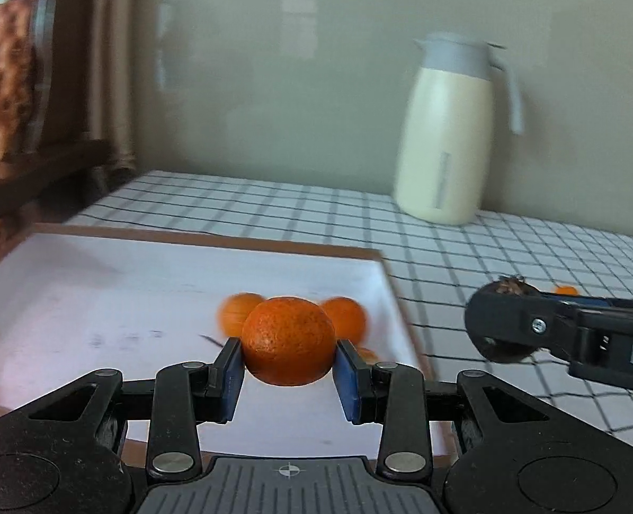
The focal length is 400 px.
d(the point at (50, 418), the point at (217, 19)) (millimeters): 676
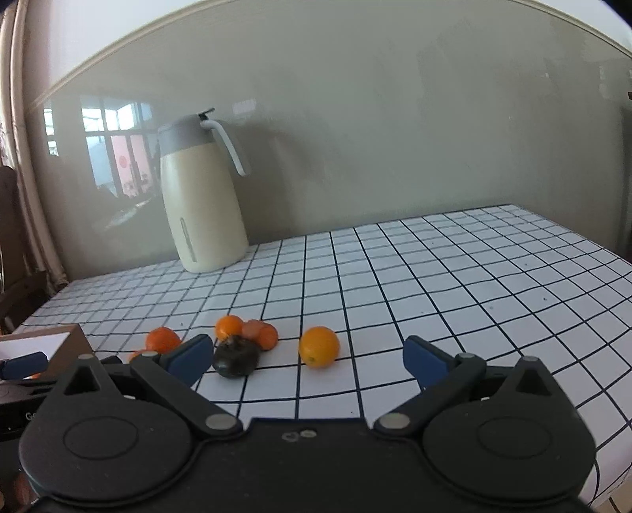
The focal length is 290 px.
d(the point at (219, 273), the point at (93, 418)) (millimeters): 444
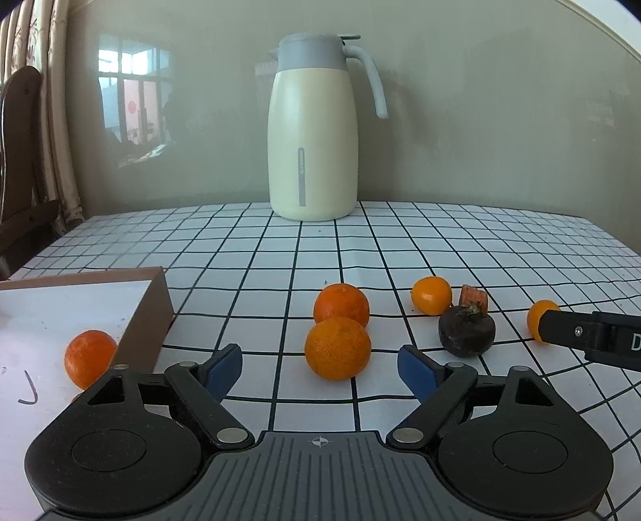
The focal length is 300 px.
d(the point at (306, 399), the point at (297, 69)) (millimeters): 374
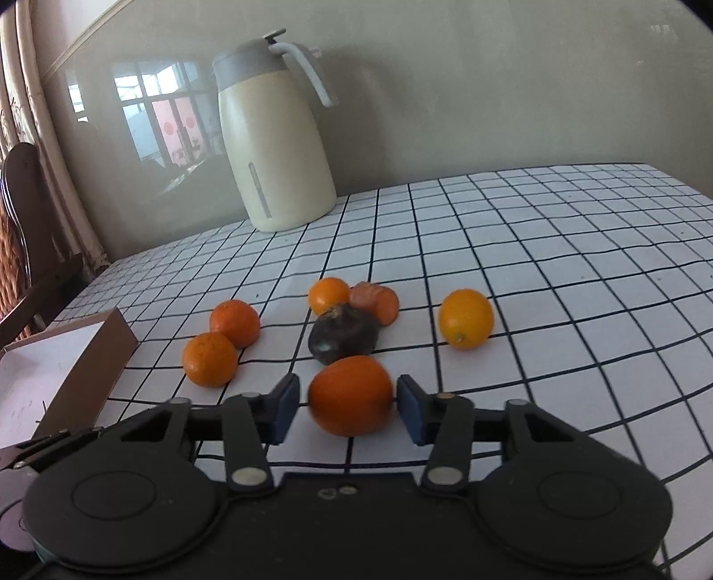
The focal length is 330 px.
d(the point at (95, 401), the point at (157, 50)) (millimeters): 596
